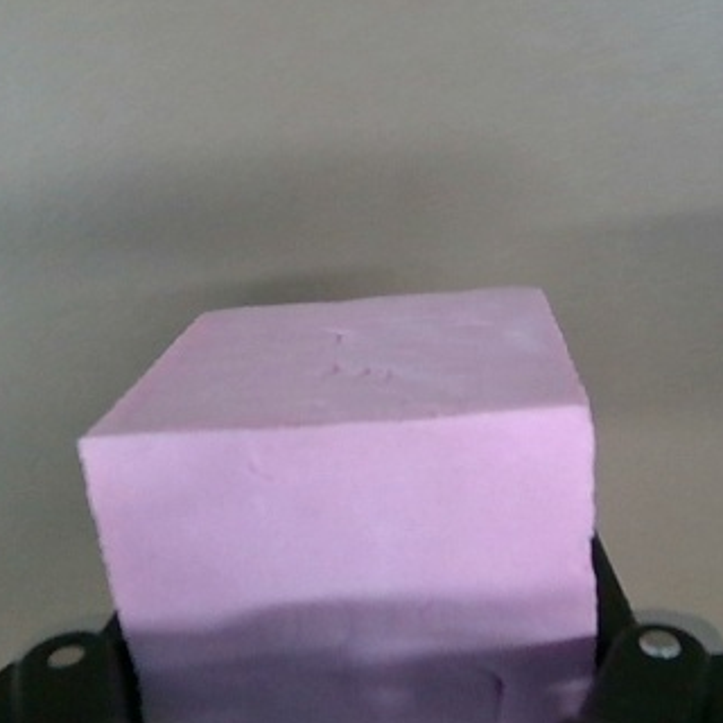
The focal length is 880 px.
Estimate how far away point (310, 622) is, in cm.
11.3
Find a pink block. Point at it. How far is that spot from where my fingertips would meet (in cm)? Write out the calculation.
Where the fingertips would meet: at (388, 552), depth: about 16.4 cm
Pink block: at (342, 507), depth: about 10.9 cm
Ahead = object depth - fingertip depth = 10.9 - 16.4 = -5.5 cm
Right of the fingertips: about -0.2 cm
Down from the fingertips: about -2.6 cm
Distance = sqrt(ahead^2 + right^2 + down^2) = sqrt((-5.5)^2 + (-0.2)^2 + (-2.6)^2) = 6.1 cm
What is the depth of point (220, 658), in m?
0.114
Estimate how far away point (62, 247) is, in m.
0.277
